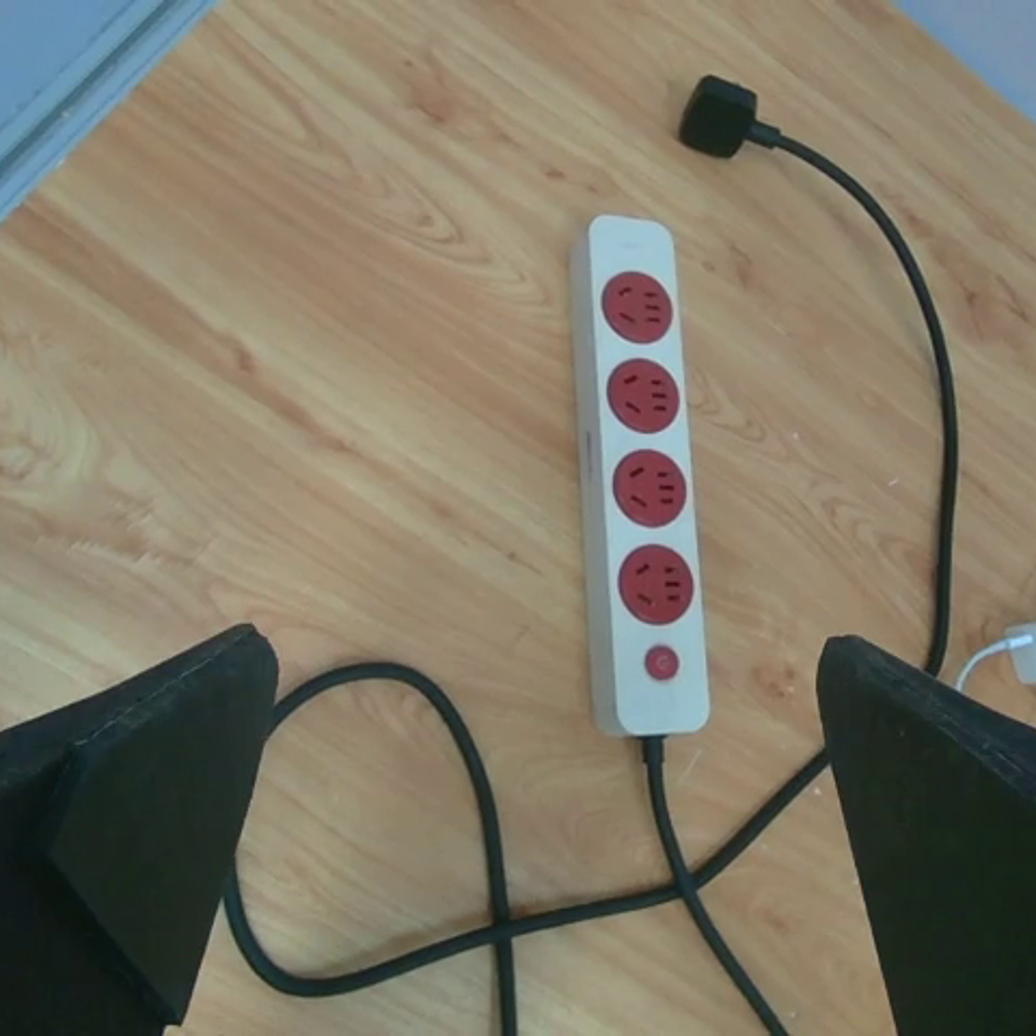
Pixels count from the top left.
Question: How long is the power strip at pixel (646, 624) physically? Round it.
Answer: 25 cm

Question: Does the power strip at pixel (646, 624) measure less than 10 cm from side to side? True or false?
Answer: True

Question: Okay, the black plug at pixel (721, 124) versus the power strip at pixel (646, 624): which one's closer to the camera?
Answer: The power strip

